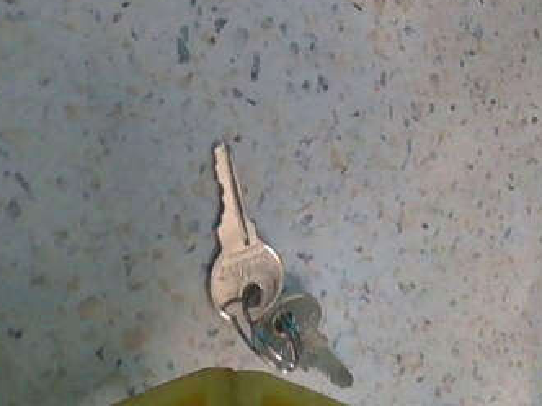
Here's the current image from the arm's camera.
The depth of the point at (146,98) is 102 mm.
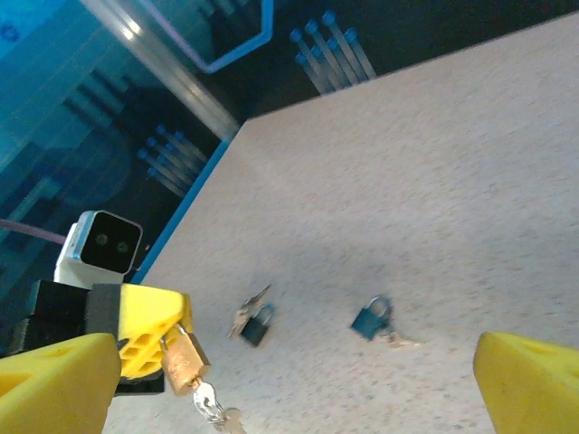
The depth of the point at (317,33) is 585 mm.
